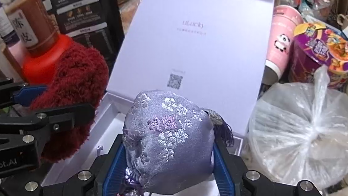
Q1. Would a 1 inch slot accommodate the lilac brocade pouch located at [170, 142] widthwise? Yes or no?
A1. no

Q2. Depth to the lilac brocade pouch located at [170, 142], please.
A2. 9.0 centimeters

